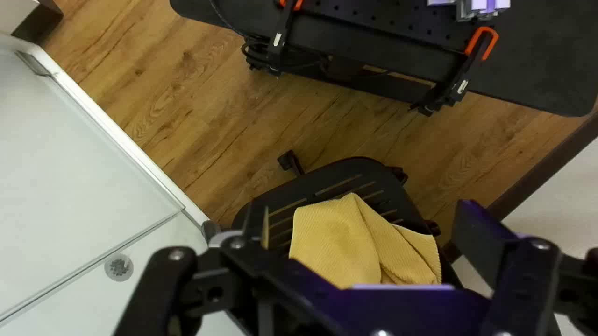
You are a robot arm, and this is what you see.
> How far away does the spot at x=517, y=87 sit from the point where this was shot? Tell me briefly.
18.9 inches or so.
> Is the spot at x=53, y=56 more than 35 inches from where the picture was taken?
yes
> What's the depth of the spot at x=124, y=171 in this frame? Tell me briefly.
It's about 45.8 inches away.
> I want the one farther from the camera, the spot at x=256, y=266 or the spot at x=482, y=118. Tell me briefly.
The spot at x=482, y=118, it's more distant.
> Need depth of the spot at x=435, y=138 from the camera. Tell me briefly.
About 50.0 inches from the camera.
